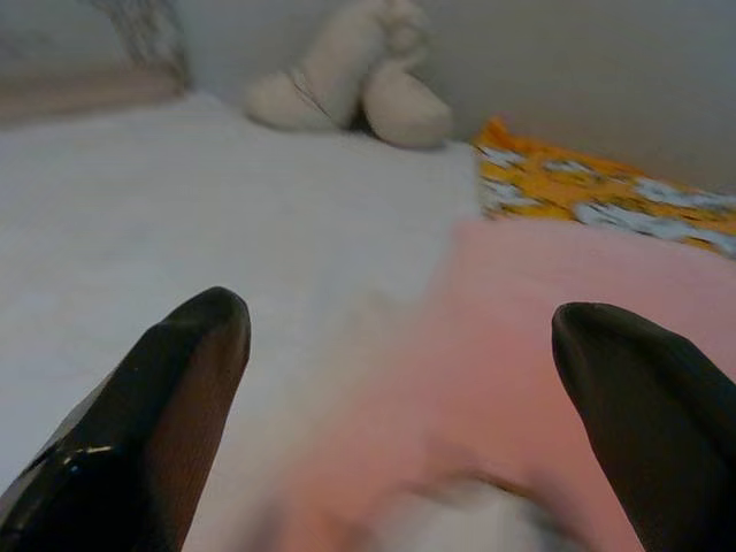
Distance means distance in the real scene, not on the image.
Give me the direct distance from the spot at pixel (323, 388) to the spot at pixel (267, 120).
82.7 cm
What is the depth value of the spot at pixel (267, 120)?
102.1 cm
Please tell me the depth of the spot at pixel (323, 388) as seen from the camera.
33.2 cm
Depth of the spot at pixel (274, 100) minus depth of the spot at pixel (209, 237)?
49.7 cm
Checking: how far is the spot at pixel (629, 403) from my camera right now?
7.8 cm
